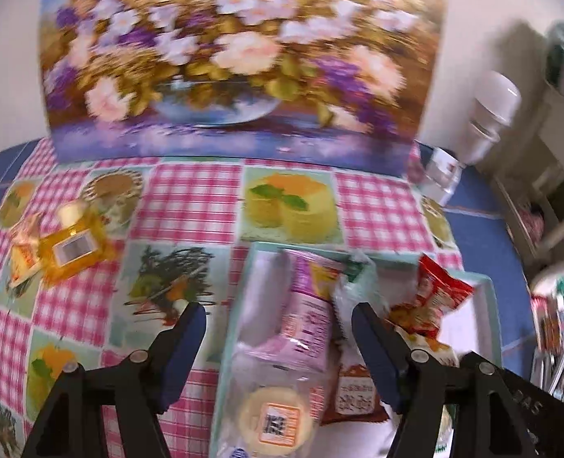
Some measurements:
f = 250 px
Input: How far is the shallow mint-rimmed white cardboard tray @ (483, 288) from me, looking through this camera? [mm] Reply in plain English.
Output: The picture puts the shallow mint-rimmed white cardboard tray @ (483, 288) at a depth of 233mm.
Input: Find the round pale cake. Give the pixel, then the depth in mm.
Output: (273, 415), 132mm
Input: Give the pixel coordinates of a pink checked tablecloth.
Output: (191, 206)
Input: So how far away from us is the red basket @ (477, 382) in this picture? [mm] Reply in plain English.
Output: I can't tell, because I don't see any red basket.
Input: Is the surface at (375, 352) at a shallower depth than the pink-and-white packet? (Y/N)
Output: Y
